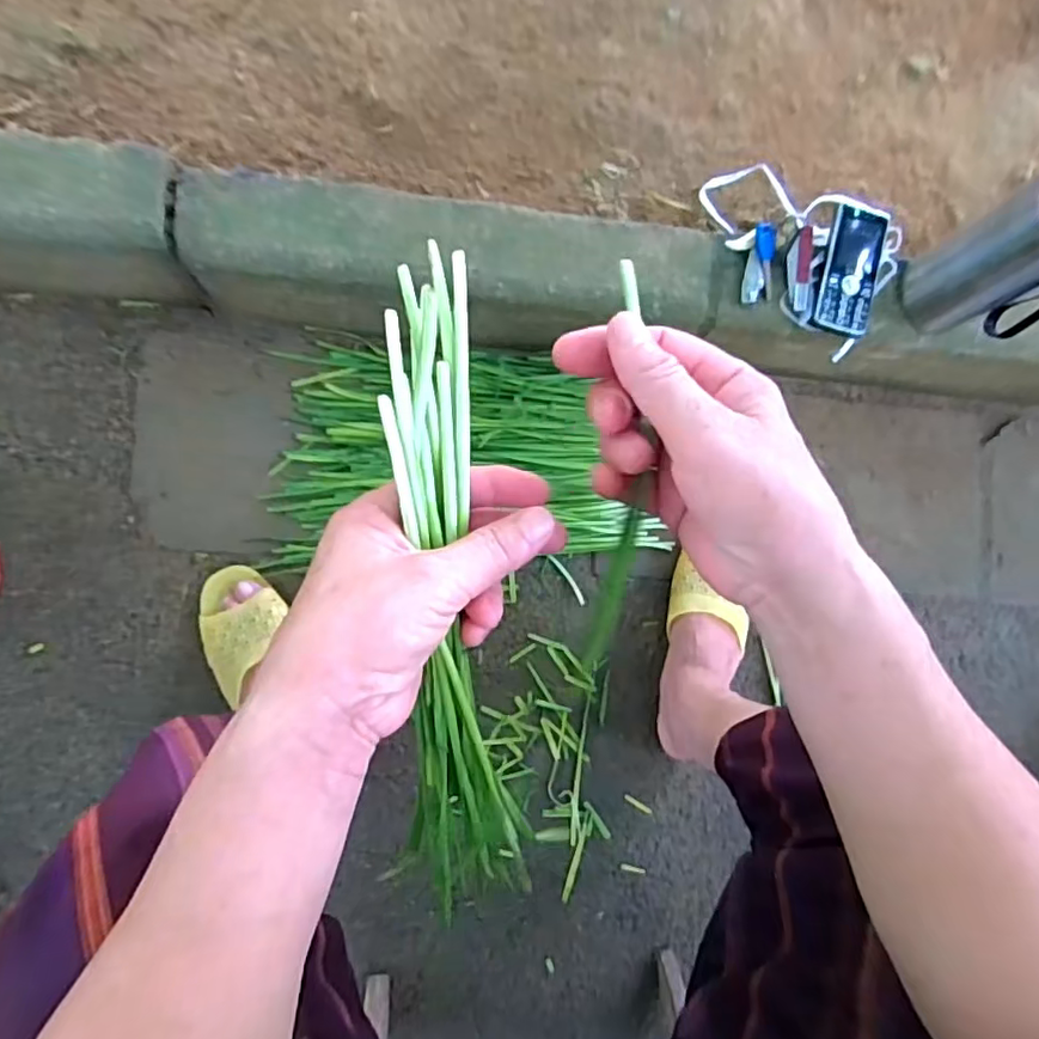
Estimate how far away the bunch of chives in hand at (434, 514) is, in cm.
32.2
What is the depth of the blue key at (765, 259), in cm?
67.3
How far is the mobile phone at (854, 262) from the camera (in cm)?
67.9
